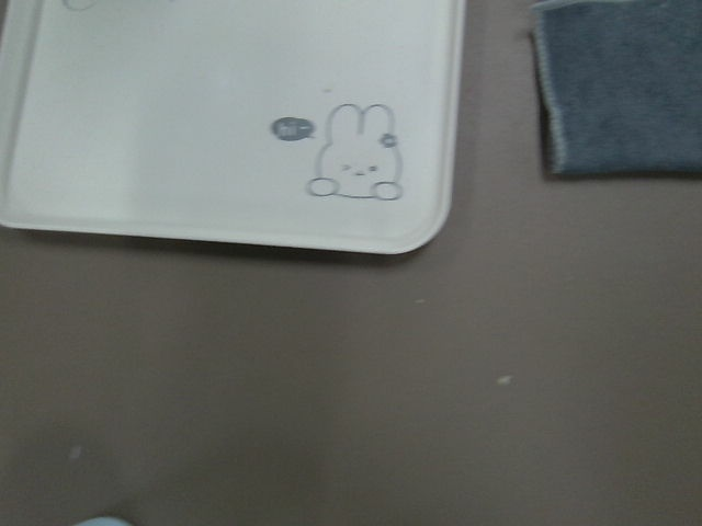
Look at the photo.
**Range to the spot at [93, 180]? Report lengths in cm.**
It's about 33.7 cm away.

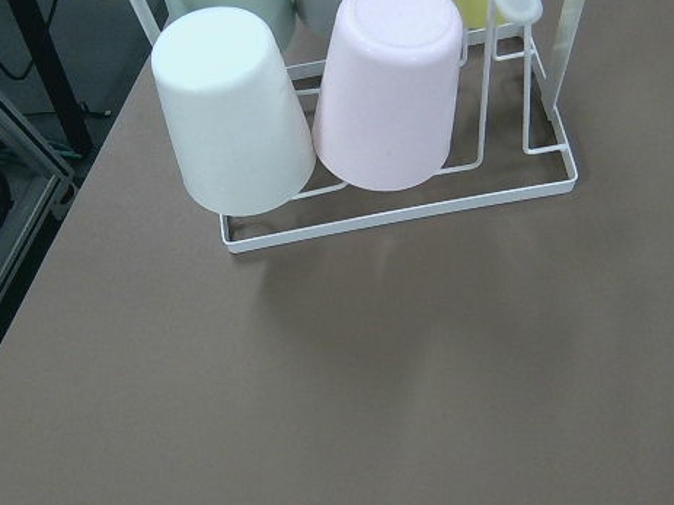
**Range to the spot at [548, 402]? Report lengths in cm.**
It's about 38.0 cm away.

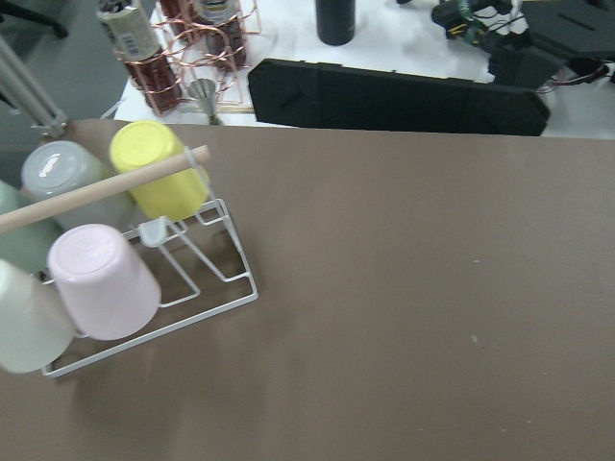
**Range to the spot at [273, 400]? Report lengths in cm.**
It's about 43.1 cm away.

